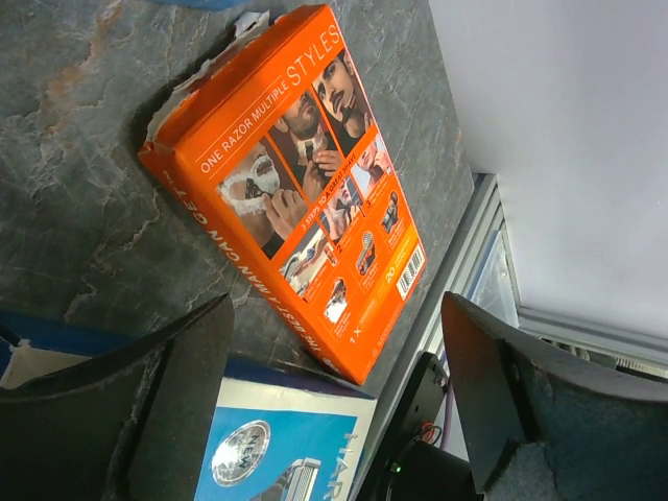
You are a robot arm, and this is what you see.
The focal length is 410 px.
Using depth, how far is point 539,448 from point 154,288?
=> Looks like 0.136 metres.
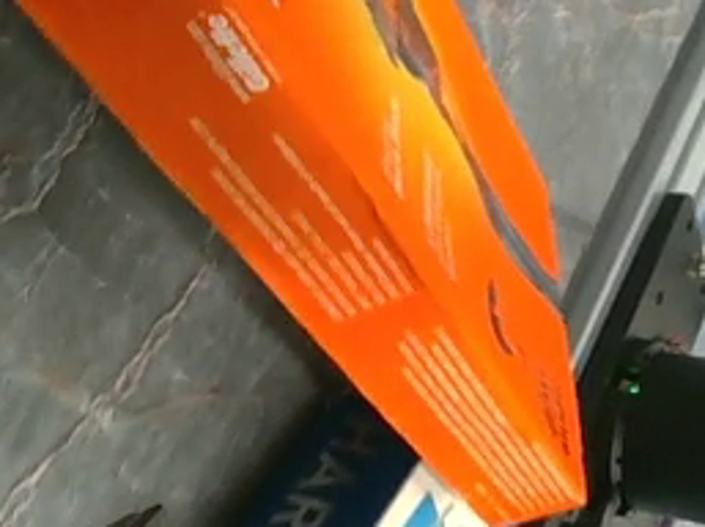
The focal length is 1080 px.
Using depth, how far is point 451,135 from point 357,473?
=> Looks like 0.076 metres.
